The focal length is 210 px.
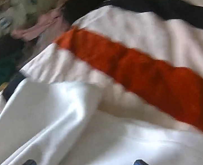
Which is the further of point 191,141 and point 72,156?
point 72,156

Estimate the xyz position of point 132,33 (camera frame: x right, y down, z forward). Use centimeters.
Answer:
(7.1, -11.3, 46.4)

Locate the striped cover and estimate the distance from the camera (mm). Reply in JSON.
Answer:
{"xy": [179, 80], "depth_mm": 312}

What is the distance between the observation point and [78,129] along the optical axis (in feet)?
0.982

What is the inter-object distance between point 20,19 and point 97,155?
108.7cm

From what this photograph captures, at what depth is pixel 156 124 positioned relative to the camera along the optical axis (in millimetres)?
279

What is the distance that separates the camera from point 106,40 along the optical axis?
19.10 inches

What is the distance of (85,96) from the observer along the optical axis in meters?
0.326

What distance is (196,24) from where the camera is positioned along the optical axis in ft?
1.262

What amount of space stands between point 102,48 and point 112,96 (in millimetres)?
153

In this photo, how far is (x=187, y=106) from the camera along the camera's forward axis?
273mm

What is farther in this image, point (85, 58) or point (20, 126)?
point (85, 58)

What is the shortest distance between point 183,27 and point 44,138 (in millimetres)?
328

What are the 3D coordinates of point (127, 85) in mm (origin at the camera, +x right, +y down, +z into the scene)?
(45, 5, 361)

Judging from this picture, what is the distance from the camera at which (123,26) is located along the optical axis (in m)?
0.495

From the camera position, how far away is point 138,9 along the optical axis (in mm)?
516

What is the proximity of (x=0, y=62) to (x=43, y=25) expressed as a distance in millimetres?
324

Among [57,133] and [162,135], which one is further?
[57,133]
